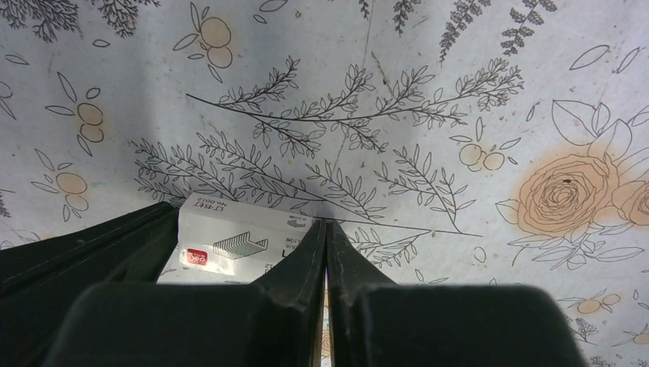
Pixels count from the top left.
Looking through the camera, the surface at x=338, y=248 is about 0.106 m away.
Measured from the camera, the surface at x=448, y=124 is 0.126 m away.
Relative to the camera, the surface at x=585, y=187 sits at a depth of 0.139 m.
In camera coordinates, the surface at x=503, y=223 has a depth of 0.149 m.
Comparing the surface at x=396, y=38 and the surface at x=79, y=162, the more distant object is the surface at x=79, y=162.
The surface at x=557, y=260 lies at roughly 0.159 m from the camera.
